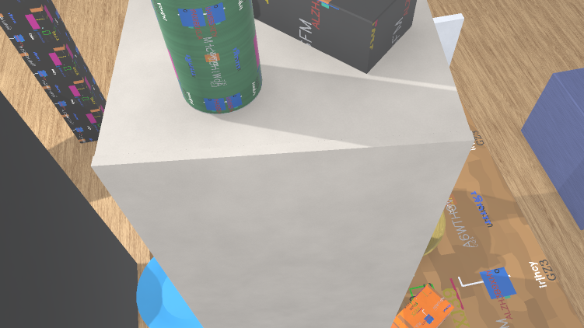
What depth would a depth sensor at the camera report for the box at (421, 318)? Roughly is fine.
886 millimeters
How distant is the surface at (481, 232) from the box at (421, 318)? Roughly is fine.
269 millimeters
Checking: how far is the surface at (481, 232) from my camera right now? Roughly is fine.
1039 millimeters
checking depth order, the surface at (509, 68) or the surface at (142, 296) nearer the camera?
the surface at (142, 296)
Would you say the surface at (166, 145) or the surface at (488, 179) is farther from the camera?
the surface at (488, 179)
please estimate depth for the surface at (431, 319)
Roughly is fine.
884 millimeters
